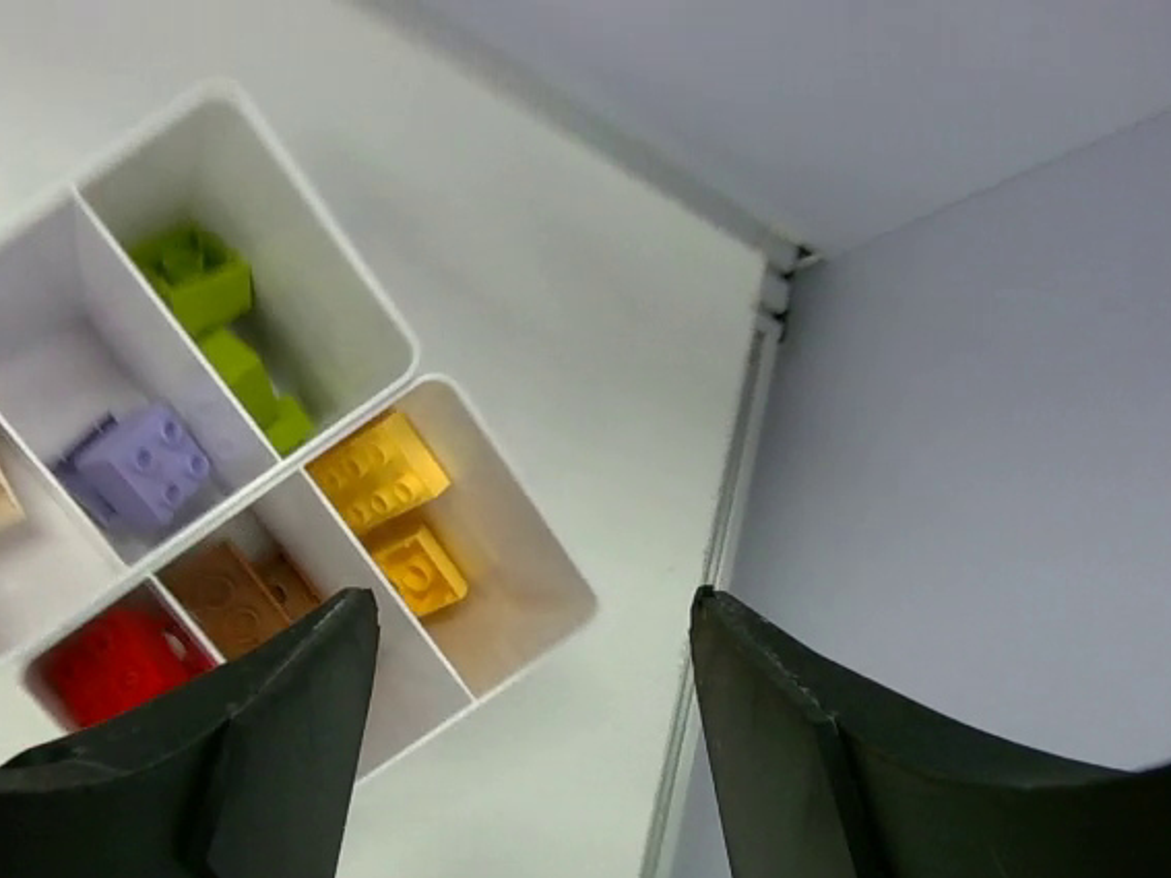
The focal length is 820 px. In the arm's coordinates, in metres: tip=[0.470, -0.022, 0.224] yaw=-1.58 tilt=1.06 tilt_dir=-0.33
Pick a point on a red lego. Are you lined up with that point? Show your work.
Red lego: pixel (131, 655)
Where the gripper would land if lowered vertically: (279, 598)
Offset right in the picture: about -0.058 m
Offset up in the picture: about -0.019 m
Picture right, in the arm's axes = (cos(yaw), sin(yaw)) = (cos(-1.58), sin(-1.58)) = (-0.009, -1.000)
Picture up, in the arm's axes = (-sin(yaw), cos(yaw)) = (1.000, -0.009)
Move = offset right * picture right + offset up * picture up = -0.058 * (-0.009, -1.000) + (-0.019) * (1.000, -0.009) = (-0.018, 0.058) m
Goal = tip + move = (0.470, -0.022) + (-0.018, 0.058) = (0.452, 0.036) m
Distance to move = sqrt((-0.018)^2 + 0.058^2) = 0.061 m
Lined up (within 0.02 m)? 0.061 >= 0.02, so no
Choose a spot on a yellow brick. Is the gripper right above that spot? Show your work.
Yellow brick: pixel (416, 562)
Where the gripper would land if lowered vertically: (279, 598)
Offset right in the picture: about 0.040 m
Offset up in the picture: about 0.013 m
Picture right, in the arm's axes = (cos(yaw), sin(yaw)) = (cos(-1.58), sin(-1.58)) = (-0.009, -1.000)
Picture up, in the arm's axes = (-sin(yaw), cos(yaw)) = (1.000, -0.009)
Move = offset right * picture right + offset up * picture up = 0.040 * (-0.009, -1.000) + 0.013 * (1.000, -0.009) = (0.013, -0.040) m
Goal = tip + move = (0.470, -0.022) + (0.013, -0.040) = (0.483, -0.062) m
Distance to move = sqrt(0.013^2 + (-0.040)^2) = 0.042 m
Lined up (within 0.02 m)? 0.042 >= 0.02, so no
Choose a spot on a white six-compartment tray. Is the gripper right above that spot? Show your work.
White six-compartment tray: pixel (48, 331)
Where the gripper would land if lowered vertically: (279, 598)
Offset right in the picture: about -0.090 m
Offset up in the picture: about 0.098 m
Picture right, in the arm's axes = (cos(yaw), sin(yaw)) = (cos(-1.58), sin(-1.58)) = (-0.009, -1.000)
Picture up, in the arm's axes = (-sin(yaw), cos(yaw)) = (1.000, -0.009)
Move = offset right * picture right + offset up * picture up = -0.090 * (-0.009, -1.000) + 0.098 * (1.000, -0.009) = (0.099, 0.089) m
Goal = tip + move = (0.470, -0.022) + (0.099, 0.089) = (0.569, 0.067) m
Distance to move = sqrt(0.099^2 + 0.089^2) = 0.133 m
Lined up (within 0.02 m)? 0.133 >= 0.02, so no
